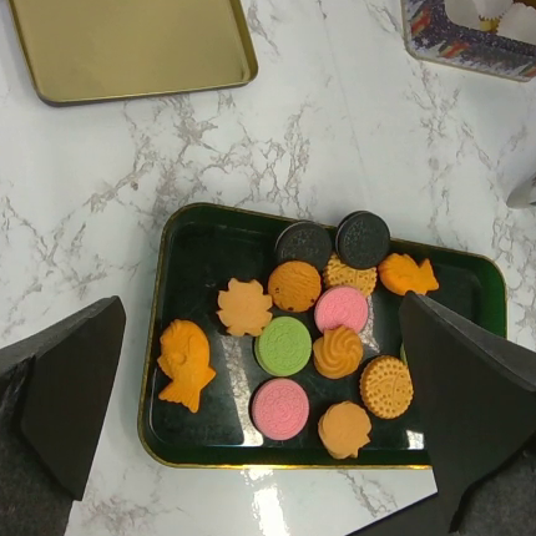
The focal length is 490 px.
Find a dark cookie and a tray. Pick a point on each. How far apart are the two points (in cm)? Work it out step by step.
Dark cookie: pixel (364, 236), depth ≈ 38.5 cm
Tray: pixel (117, 21), depth ≈ 37.9 cm
Difference across the image ≈ 25.5 cm
Depth difference = 38.5 − 37.9 = 0.6 cm
Total distance = √(difference across the image² + depth difference²) = √(25.5² + 0.6²) = 25.5 cm
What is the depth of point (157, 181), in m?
0.370
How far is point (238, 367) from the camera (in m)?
0.365
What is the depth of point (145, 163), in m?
0.369
